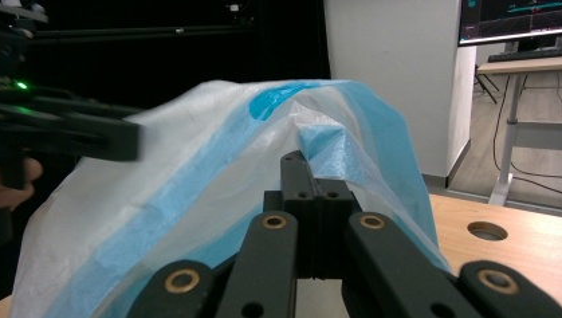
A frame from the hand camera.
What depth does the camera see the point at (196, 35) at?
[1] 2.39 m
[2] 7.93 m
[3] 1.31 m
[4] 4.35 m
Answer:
3
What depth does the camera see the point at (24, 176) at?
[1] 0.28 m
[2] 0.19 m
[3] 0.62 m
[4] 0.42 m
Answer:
2
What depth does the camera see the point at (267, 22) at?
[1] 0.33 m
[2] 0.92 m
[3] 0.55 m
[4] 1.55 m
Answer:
4
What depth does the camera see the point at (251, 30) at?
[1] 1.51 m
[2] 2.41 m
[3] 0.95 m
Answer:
1
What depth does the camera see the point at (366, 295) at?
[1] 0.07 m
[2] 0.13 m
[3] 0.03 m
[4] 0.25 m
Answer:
1
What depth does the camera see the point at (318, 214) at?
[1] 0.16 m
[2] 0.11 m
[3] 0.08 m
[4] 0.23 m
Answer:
3
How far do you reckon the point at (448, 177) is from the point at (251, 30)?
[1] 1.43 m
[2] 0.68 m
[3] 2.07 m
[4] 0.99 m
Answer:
1
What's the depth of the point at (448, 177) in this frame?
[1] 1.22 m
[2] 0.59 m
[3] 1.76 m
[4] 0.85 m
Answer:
3
